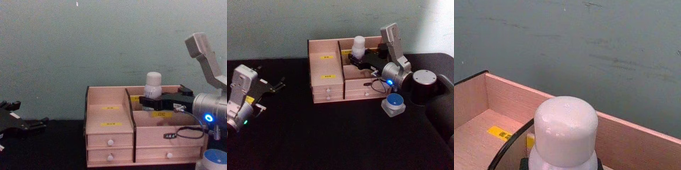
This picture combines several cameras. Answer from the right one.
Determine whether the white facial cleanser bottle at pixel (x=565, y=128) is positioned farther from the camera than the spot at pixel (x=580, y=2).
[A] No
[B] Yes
[A] No
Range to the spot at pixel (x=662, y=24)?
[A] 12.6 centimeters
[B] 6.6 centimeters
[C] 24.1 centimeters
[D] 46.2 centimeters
[C] 24.1 centimeters
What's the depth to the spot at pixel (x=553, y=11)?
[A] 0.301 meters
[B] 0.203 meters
[A] 0.301 meters
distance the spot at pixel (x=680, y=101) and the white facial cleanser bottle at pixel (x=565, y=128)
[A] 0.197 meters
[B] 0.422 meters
[A] 0.197 meters
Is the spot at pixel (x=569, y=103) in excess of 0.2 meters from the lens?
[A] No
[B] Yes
[A] No
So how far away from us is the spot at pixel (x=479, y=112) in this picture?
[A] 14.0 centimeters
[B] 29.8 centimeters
[B] 29.8 centimeters
